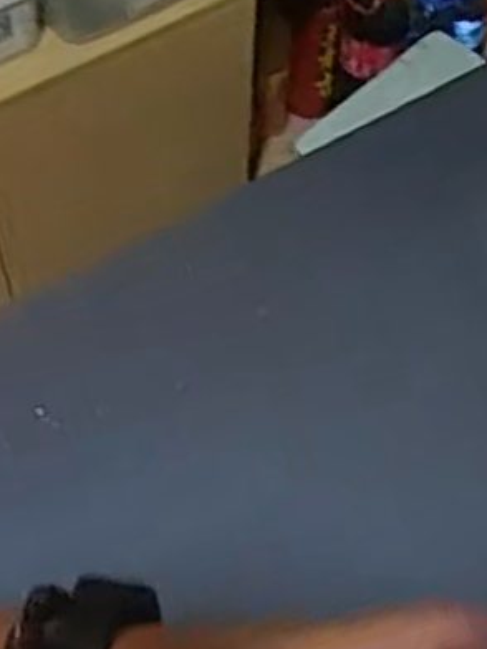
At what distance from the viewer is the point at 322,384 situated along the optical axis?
32.47 inches

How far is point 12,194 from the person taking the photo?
1.35 metres

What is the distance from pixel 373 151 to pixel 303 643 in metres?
0.56

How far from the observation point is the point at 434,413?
81.8 centimetres

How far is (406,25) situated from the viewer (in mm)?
1597

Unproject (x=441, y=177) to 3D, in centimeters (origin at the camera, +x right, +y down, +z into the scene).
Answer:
(16.2, -12.0, 87.9)

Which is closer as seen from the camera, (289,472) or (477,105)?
(289,472)

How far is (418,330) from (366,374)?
0.175 ft

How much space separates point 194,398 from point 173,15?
2.050ft

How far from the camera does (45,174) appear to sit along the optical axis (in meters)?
1.35

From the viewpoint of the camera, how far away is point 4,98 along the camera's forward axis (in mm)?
1242

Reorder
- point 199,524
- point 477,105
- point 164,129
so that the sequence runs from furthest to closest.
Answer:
point 164,129, point 477,105, point 199,524

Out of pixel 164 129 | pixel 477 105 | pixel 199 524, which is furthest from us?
pixel 164 129

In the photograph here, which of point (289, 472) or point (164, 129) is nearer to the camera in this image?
point (289, 472)

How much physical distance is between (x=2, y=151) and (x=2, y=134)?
23 mm

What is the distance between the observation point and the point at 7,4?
116.3cm

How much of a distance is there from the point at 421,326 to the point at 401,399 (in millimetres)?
59

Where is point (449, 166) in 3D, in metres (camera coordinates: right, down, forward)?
(0.171, -0.131, 0.888)

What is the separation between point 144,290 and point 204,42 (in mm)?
607

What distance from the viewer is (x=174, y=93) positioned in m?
1.37

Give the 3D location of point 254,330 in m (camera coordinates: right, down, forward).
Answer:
(0.009, 0.004, 0.829)

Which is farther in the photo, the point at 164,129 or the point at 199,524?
the point at 164,129

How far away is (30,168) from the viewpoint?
52.56 inches
